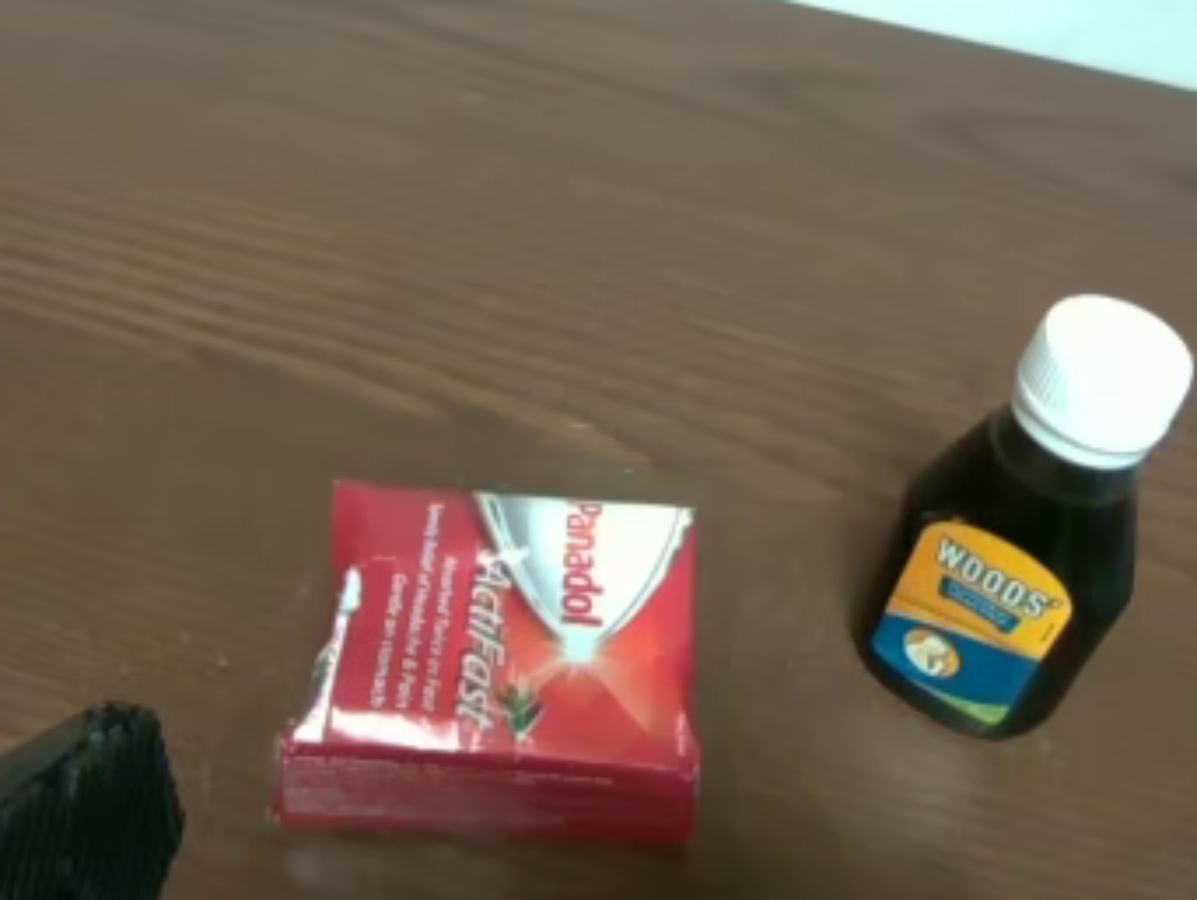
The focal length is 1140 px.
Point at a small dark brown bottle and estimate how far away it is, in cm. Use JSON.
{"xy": [1006, 583], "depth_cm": 24.4}
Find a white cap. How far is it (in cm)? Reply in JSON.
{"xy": [1107, 369], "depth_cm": 21.5}
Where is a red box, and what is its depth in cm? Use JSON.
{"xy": [502, 681], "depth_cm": 23.4}
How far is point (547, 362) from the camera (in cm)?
35.8
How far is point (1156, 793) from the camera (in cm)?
27.6
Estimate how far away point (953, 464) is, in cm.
25.4
